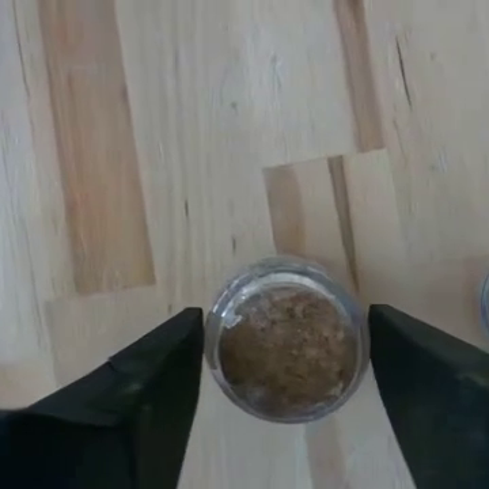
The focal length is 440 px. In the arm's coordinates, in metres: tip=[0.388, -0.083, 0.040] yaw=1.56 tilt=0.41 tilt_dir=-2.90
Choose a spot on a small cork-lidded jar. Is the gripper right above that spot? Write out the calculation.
Small cork-lidded jar: pixel (285, 321)
Where the gripper would land: (282, 324)
Error right in the picture: about 0.000 m
Error up in the picture: about 0.002 m
Picture right, in the arm's axes = (cos(yaw), sin(yaw)) = (cos(1.56), sin(1.56)) = (0.011, 1.000)
Picture up, in the arm's axes = (-sin(yaw), cos(yaw)) = (-1.000, 0.011)
Move = error right * picture right + error up * picture up = 0.000 * (0.011, 1.000) + 0.002 * (-1.000, 0.011) = (-0.002, 0.000) m
Goal = tip + move = (0.388, -0.083) + (-0.002, 0.000) = (0.386, -0.083) m
Distance to move = sqrt((-0.002)^2 + 0.000^2) = 0.002 m
Lined up (within 0.02 m)? 0.002 < 0.02, so yes
